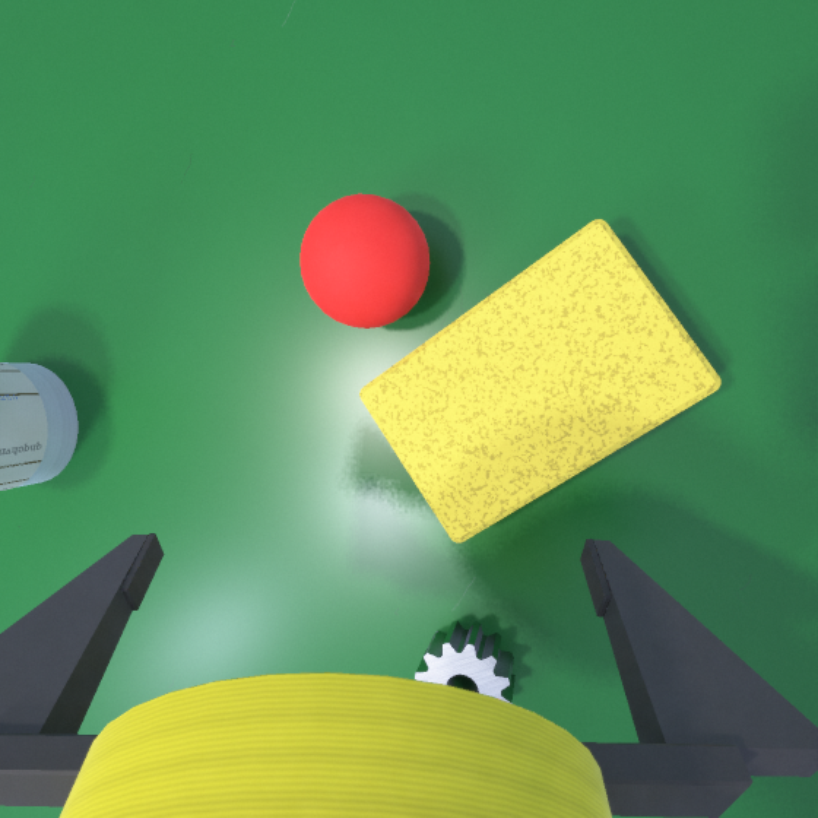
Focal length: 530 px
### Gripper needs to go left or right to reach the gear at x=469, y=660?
Right.

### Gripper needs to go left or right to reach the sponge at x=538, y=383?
Right.

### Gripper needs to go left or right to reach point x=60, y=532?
Left.

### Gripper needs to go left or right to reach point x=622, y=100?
Right.

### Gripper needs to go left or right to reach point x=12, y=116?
Left.

